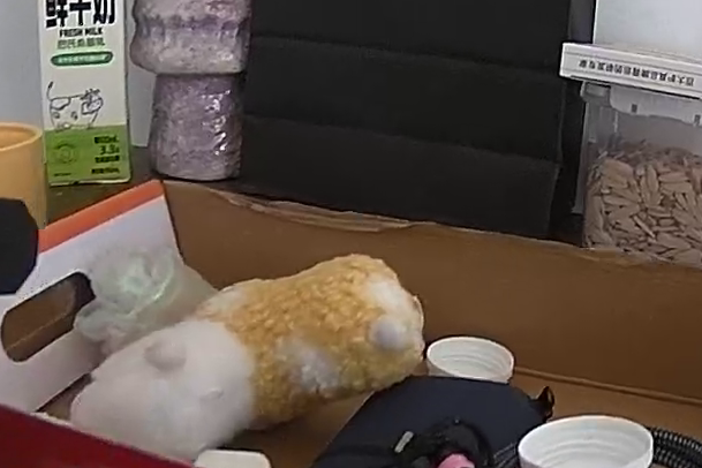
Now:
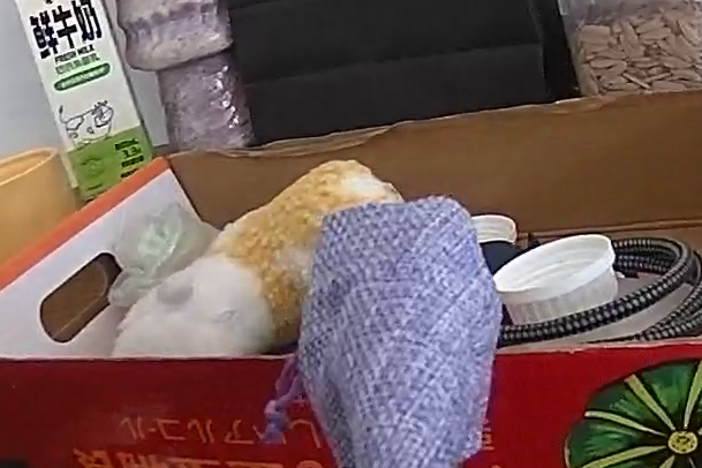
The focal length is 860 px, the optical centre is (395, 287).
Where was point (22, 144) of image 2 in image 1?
[2, 112]
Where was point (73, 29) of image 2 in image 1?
[87, 6]
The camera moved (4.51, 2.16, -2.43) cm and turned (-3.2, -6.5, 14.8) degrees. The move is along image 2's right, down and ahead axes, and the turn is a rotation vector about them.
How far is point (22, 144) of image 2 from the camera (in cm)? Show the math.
In image 1: (2, 112)
Lens distortion: too large to triangulate
Depth by eye ≈ 97.5 cm
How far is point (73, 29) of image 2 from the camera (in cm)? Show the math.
In image 1: (87, 6)
Lens distortion: too large to triangulate
Depth by eye ≈ 67.4 cm
